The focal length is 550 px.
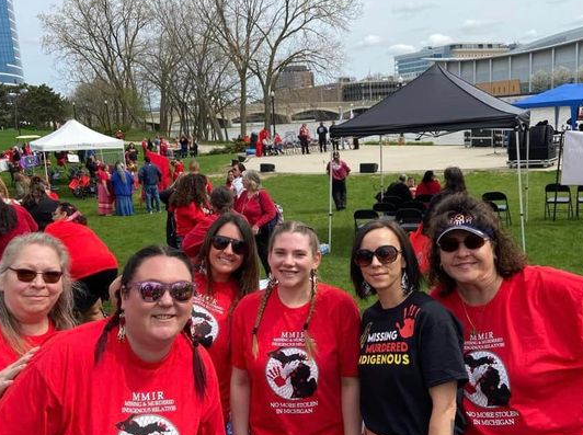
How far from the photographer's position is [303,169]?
25881 millimetres

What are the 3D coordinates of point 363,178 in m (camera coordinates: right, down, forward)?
(2.73, -1.50, 20.73)

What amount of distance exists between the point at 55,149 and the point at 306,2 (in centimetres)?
2973

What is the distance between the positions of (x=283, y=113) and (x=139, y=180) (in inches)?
2044

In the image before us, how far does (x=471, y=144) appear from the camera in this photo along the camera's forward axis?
3194 centimetres

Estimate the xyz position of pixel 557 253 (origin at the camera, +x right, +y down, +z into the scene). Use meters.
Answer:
(4.53, 0.62, 9.30)

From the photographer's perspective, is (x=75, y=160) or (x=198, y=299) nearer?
(x=198, y=299)

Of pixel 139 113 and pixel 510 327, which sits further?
pixel 139 113

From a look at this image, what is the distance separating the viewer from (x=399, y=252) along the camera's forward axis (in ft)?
6.90

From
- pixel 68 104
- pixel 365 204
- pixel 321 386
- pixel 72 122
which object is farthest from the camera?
pixel 68 104

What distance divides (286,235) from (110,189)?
1499 centimetres

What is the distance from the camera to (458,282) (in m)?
2.15

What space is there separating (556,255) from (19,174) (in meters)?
10.7

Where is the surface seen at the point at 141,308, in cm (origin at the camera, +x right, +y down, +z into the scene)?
(-48, 29, 173)

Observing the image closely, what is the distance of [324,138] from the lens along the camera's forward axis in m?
35.2

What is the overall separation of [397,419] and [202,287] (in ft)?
4.44

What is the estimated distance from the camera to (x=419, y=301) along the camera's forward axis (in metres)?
2.02

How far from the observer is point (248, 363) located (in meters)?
2.36

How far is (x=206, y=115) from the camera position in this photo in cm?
5682

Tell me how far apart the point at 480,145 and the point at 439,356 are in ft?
104

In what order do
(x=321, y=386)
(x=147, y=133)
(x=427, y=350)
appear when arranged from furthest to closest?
(x=147, y=133) → (x=321, y=386) → (x=427, y=350)

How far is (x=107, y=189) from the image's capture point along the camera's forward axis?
1645 centimetres

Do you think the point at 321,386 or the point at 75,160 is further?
the point at 75,160
